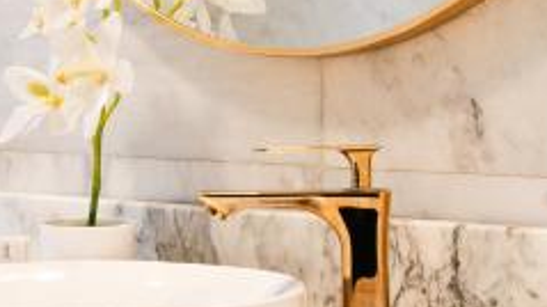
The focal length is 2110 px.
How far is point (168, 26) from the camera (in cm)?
232.7
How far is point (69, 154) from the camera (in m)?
2.429
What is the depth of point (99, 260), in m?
2.205
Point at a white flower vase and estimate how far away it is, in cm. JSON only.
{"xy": [88, 239], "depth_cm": 222.6}
